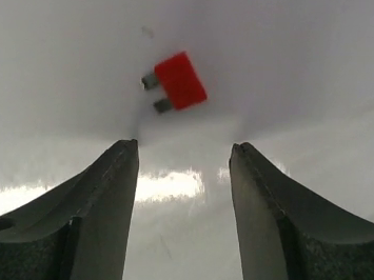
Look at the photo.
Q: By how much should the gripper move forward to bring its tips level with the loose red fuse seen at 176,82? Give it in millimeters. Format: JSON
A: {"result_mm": 18}
